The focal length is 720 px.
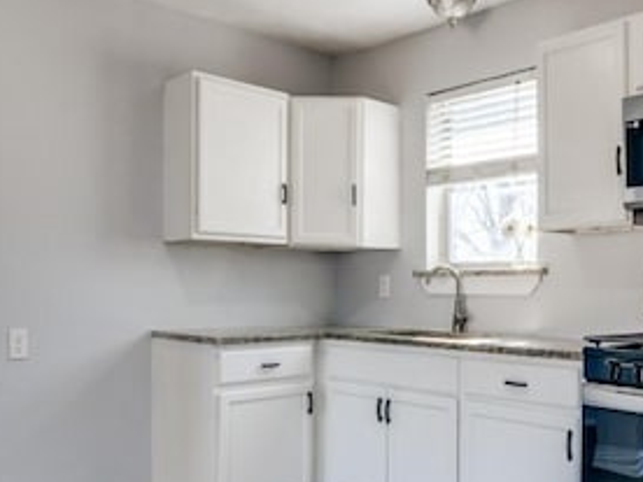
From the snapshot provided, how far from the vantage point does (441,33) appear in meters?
3.83

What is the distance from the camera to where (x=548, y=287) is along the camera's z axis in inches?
126

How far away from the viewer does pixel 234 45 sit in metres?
4.03

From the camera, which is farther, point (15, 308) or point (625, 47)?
point (15, 308)

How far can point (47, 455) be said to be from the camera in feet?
10.7

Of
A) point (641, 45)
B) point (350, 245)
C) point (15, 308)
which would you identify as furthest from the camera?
point (350, 245)

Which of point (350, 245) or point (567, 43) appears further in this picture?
point (350, 245)

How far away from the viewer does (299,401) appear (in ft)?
11.2

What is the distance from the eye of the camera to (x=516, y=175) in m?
3.45

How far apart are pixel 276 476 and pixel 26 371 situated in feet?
3.88

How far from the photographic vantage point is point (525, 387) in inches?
102

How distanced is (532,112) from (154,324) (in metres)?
2.11

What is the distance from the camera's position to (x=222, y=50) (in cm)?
398

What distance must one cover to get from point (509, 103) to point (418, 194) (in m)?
0.69

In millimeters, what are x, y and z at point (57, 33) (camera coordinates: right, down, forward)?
(-1158, -912, 3419)

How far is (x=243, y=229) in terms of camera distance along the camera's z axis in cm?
358

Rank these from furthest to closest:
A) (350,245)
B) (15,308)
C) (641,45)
(350,245)
(15,308)
(641,45)

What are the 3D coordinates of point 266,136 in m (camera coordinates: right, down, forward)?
(-0.26, -0.52, 3.69)

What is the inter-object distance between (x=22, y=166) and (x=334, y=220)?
4.80 feet

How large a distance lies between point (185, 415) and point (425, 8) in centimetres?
228

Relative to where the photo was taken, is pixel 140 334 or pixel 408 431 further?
pixel 140 334

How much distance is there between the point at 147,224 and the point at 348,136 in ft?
3.65

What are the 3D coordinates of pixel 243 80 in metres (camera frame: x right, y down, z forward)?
(-0.41, -0.87, 4.06)
